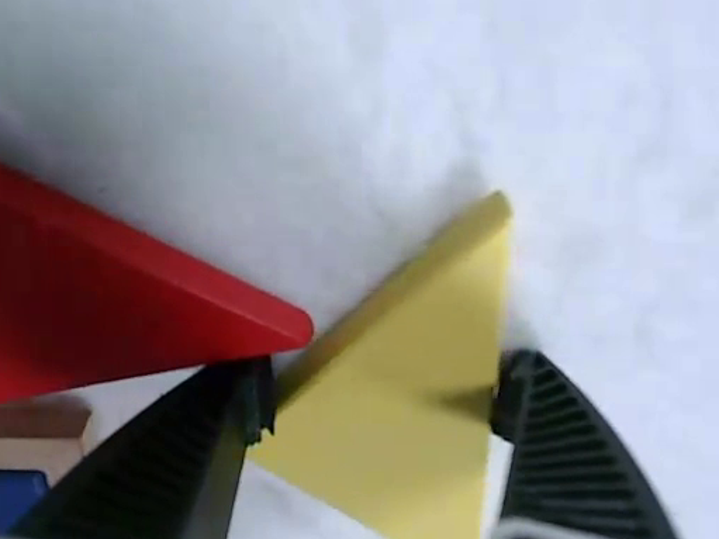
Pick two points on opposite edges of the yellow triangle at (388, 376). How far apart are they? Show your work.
True size ≈ 3.6 cm
Endpoints: (291, 366), (491, 387)
Apparent size = sqrt((491 - 291)^2 + (387 - 366)^2) = 201 px
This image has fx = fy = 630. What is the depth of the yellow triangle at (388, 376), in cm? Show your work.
Distance = focal length * true size / apparent size = 630 * 3.6 / 201 = 11.3 cm
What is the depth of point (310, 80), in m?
0.088
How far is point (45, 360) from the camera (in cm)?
10.8
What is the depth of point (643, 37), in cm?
8.2
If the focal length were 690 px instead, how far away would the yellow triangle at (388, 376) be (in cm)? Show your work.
Distance = focal length * true size / apparent size = 690 * 3.6 / 201 = 12.4 cm
